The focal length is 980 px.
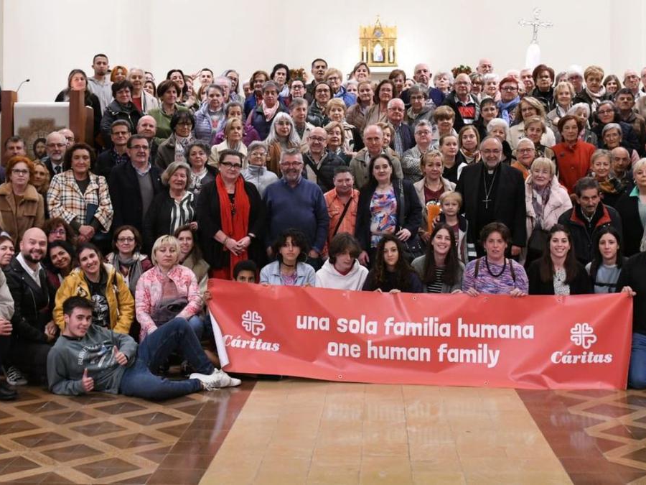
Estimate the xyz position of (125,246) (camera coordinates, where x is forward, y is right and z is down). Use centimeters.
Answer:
(821, -164, 3)

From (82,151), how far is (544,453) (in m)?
5.14

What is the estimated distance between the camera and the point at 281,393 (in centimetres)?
729

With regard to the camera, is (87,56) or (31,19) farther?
(87,56)

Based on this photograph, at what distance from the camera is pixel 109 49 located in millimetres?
17368

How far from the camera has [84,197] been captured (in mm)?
8824

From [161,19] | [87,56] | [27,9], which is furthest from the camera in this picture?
[161,19]

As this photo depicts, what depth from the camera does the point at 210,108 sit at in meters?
10.7

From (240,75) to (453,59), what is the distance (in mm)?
4660

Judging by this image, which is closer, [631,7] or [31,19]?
[31,19]

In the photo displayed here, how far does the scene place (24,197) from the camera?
8.69 metres

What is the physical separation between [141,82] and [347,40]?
35.4ft

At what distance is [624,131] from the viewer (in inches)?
407

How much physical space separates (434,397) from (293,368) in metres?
1.20

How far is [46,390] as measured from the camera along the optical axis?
7498 mm

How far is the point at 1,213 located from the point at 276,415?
3.53m

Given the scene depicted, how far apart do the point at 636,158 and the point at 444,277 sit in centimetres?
302

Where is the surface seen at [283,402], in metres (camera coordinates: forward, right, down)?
(6.98, -0.28, 1.14)

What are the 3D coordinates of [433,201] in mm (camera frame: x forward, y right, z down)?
(8865, 999, -371)

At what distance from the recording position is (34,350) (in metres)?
7.65

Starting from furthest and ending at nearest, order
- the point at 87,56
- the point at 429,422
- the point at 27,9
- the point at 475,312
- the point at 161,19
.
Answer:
the point at 161,19
the point at 87,56
the point at 27,9
the point at 475,312
the point at 429,422

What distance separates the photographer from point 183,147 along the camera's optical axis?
9795 mm

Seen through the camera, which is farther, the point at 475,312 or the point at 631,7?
the point at 631,7
